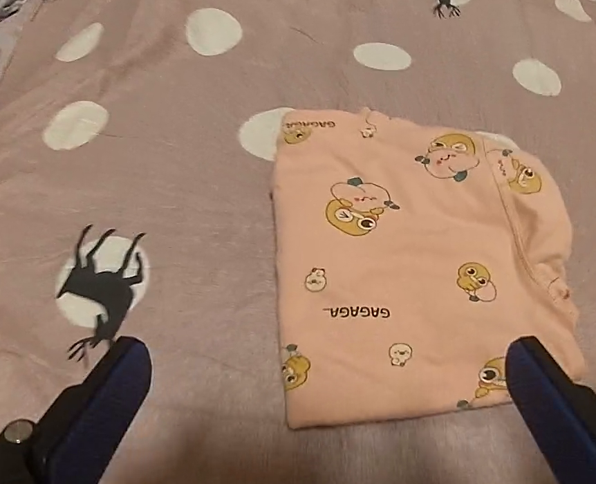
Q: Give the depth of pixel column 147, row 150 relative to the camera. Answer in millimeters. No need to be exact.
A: 332 millimeters
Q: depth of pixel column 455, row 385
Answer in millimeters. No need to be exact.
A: 204 millimeters
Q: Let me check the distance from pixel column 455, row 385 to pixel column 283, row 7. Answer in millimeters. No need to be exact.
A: 447 millimeters
